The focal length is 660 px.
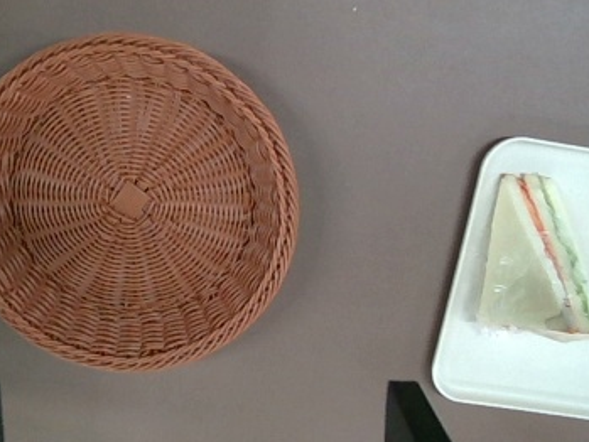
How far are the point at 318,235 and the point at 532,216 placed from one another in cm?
19.6

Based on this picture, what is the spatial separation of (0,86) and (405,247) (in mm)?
385

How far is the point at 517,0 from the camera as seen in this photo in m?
0.57

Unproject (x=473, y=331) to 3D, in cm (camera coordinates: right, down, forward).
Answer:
(17.2, 10.6, 65.4)

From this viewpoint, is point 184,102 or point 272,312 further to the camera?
point 272,312

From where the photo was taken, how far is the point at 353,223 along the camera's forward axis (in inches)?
24.32

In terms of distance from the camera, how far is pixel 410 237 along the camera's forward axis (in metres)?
0.63

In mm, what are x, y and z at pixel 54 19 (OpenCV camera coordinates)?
(-209, -176, 546)

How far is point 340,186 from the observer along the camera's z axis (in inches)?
23.88

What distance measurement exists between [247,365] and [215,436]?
8.5cm

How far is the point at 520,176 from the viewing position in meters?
0.61

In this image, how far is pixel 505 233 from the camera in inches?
24.67

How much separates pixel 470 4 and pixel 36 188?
0.42 metres

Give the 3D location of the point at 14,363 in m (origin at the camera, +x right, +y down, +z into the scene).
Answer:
(-0.275, 0.140, 0.631)

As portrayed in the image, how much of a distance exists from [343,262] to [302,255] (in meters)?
0.04

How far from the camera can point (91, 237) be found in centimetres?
58.6

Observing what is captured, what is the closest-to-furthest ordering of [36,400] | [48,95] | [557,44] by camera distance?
[48,95] < [557,44] < [36,400]

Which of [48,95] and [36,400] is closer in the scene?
[48,95]

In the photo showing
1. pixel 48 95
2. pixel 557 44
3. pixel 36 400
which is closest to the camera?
pixel 48 95

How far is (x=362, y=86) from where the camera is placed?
0.58 m

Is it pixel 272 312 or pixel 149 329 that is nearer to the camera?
pixel 149 329

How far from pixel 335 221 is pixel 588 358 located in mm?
290

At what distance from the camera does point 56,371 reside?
63.7 cm
